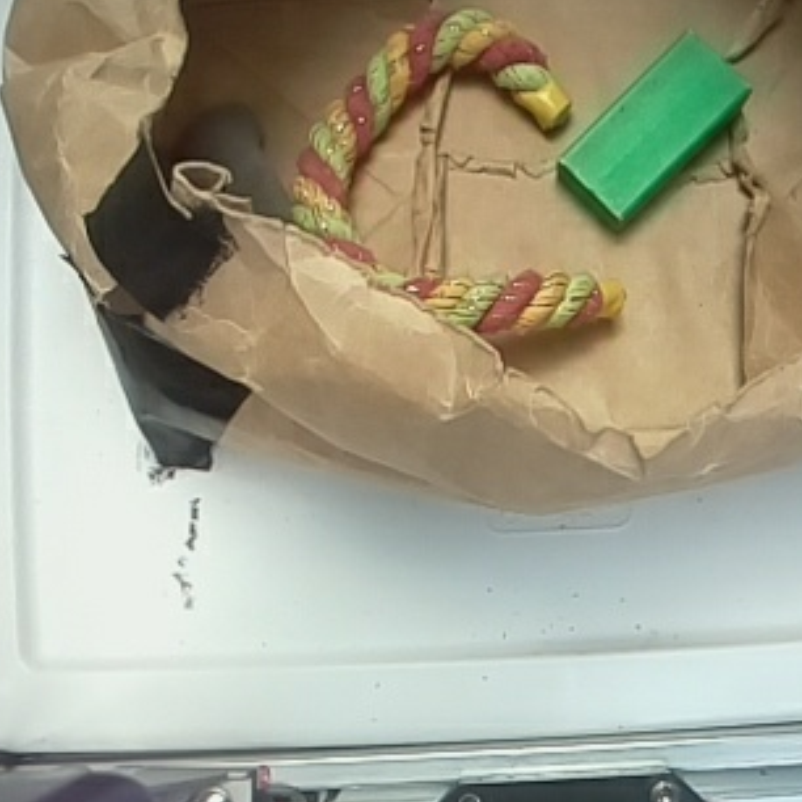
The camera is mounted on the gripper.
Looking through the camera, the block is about 10.7 inches away.
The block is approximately 1.2 inches in width.
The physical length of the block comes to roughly 2.5 inches.
